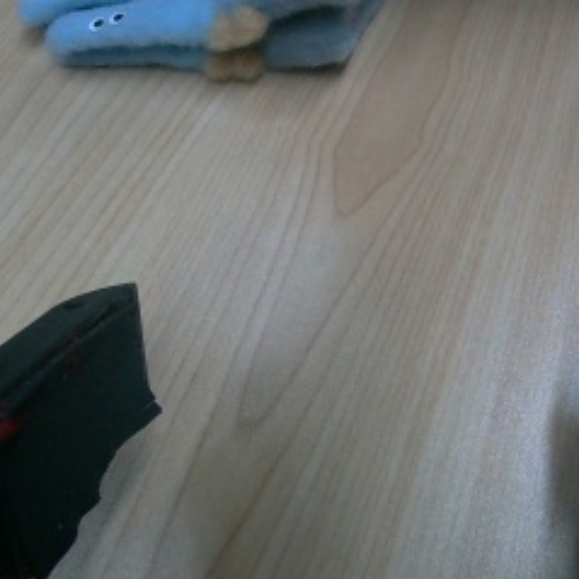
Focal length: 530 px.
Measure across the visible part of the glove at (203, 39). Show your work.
Real span ≈ 10.2 cm
Edge pixels: (47, 39), (357, 39)
Span in the image = 357 - 47 = 310 px
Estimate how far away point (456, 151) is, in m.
0.148
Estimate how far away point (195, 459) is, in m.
0.107
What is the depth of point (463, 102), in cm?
15.9
